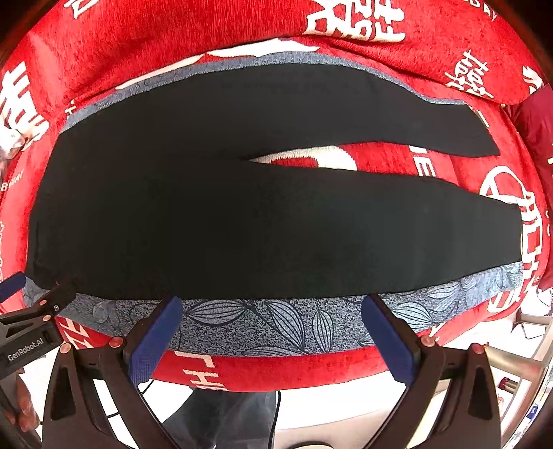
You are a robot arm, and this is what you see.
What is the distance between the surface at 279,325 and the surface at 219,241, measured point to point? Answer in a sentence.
The surface at 279,325 and the surface at 219,241 are 0.097 m apart.
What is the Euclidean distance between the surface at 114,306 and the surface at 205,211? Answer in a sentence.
Taking depth into account, the surface at 114,306 and the surface at 205,211 are 0.159 m apart.
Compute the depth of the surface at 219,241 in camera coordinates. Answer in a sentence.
The surface at 219,241 has a depth from the camera of 0.193 m.
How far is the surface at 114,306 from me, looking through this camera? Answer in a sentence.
The distance between the camera and the surface at 114,306 comes out to 0.186 m.
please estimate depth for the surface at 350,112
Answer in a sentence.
The camera is separated from the surface at 350,112 by 0.215 m.
